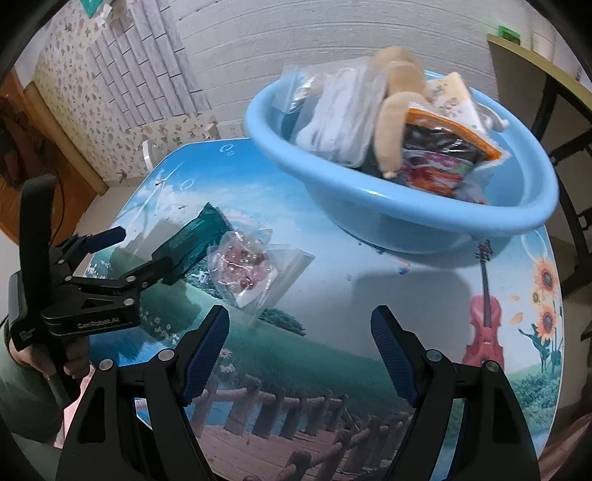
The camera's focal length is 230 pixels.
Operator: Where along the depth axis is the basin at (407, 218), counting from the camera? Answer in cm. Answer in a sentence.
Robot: From the lens, the basin at (407, 218) is about 8cm away.
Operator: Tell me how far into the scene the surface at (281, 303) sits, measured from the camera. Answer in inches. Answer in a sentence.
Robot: The surface at (281, 303) sits 6in from the camera.
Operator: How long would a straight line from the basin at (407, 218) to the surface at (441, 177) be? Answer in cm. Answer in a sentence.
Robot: The surface at (441, 177) lies at a distance from the basin at (407, 218) of about 3cm.
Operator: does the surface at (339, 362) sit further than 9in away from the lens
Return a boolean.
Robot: False
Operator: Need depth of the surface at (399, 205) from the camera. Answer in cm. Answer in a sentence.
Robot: The surface at (399, 205) has a depth from the camera of 8cm.
